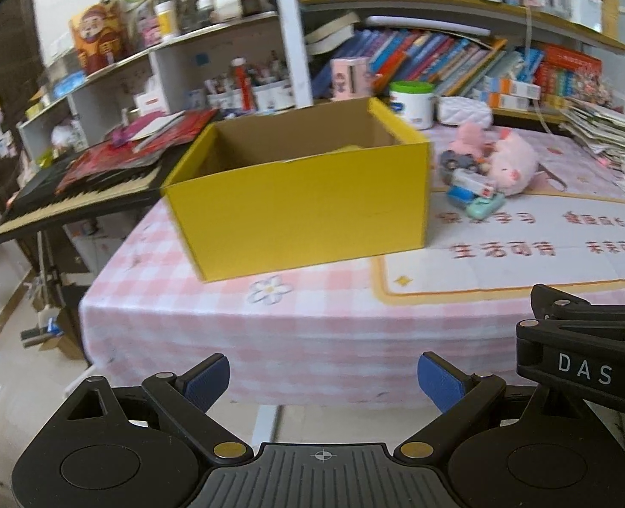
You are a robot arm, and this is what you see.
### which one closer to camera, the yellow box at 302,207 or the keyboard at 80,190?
yellow box

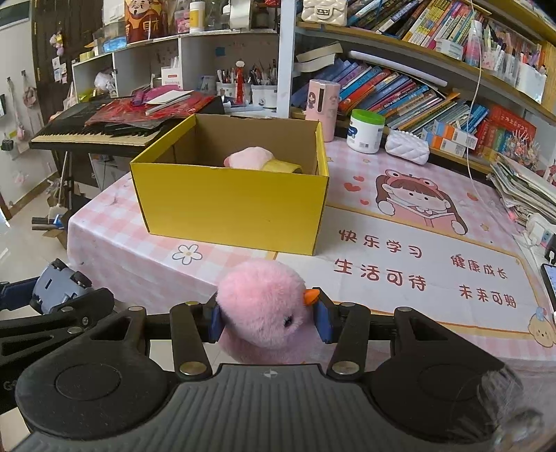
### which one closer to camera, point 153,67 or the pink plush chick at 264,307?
pink plush chick at 264,307

